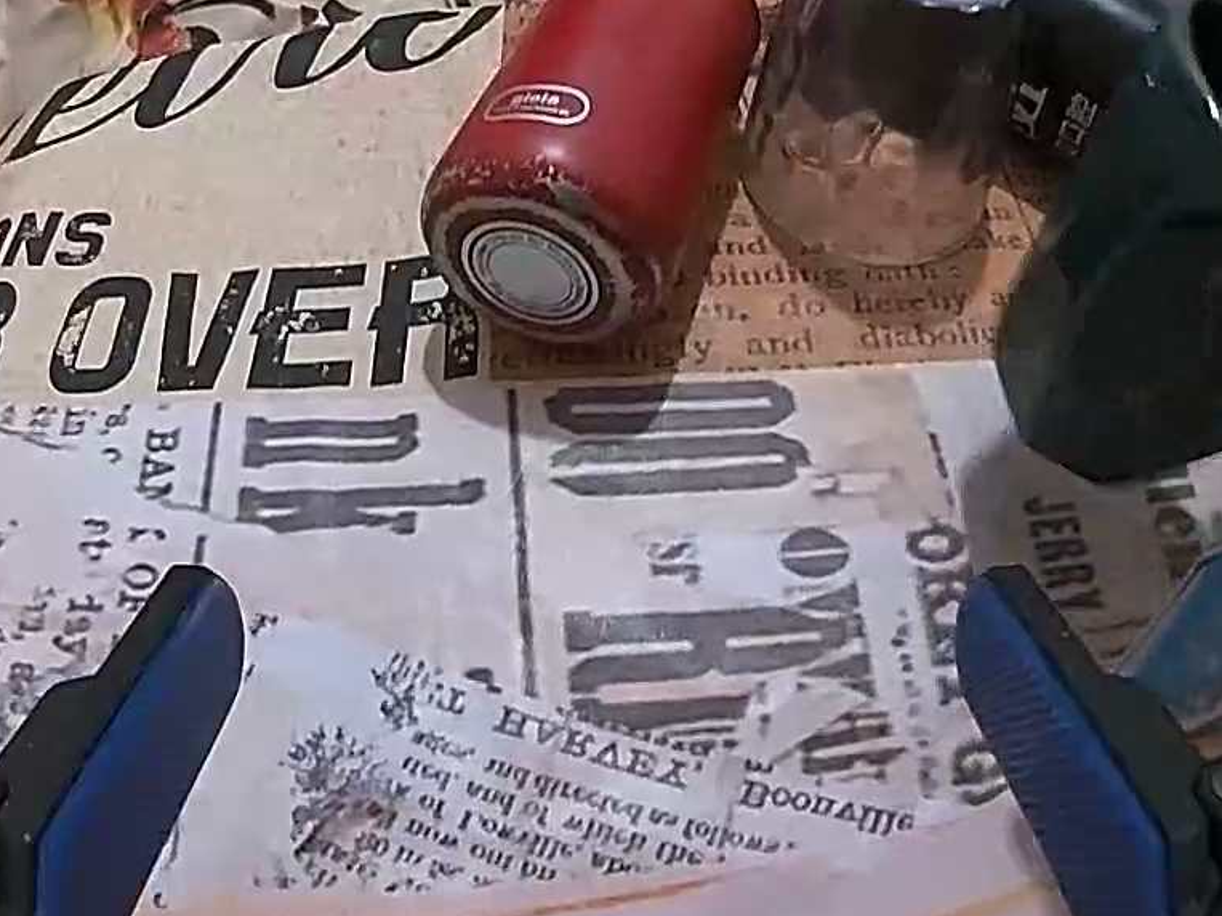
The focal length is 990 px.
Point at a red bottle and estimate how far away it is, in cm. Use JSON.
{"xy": [566, 196], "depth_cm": 19.7}
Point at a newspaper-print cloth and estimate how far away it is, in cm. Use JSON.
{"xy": [601, 889], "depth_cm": 16.0}
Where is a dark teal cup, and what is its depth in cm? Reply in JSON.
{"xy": [1198, 136], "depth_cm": 12.5}
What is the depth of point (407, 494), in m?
0.215
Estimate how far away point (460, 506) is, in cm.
21.3
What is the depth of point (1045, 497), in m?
0.214
